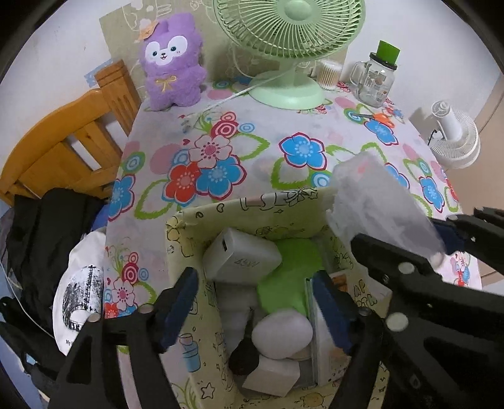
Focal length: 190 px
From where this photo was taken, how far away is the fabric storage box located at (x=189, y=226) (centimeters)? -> 14.0 centimeters.
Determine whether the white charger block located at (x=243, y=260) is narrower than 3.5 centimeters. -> No.
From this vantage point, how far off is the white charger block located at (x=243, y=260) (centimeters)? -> The white charger block located at (x=243, y=260) sits about 15.2 centimeters away.
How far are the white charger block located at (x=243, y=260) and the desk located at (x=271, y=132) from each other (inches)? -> Approximately 9.5 inches.
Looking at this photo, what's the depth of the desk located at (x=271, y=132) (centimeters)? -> About 30.6 centimeters.
